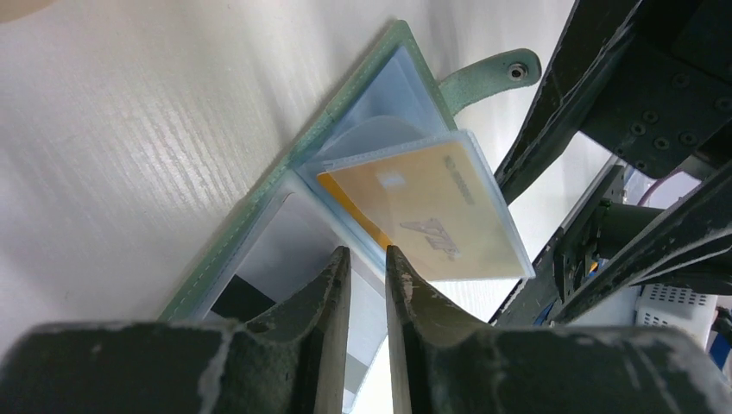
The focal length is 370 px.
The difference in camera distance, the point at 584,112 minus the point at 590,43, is 24 mm.
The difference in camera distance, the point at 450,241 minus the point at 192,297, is 30 mm.
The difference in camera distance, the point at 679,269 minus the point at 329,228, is 182 mm.
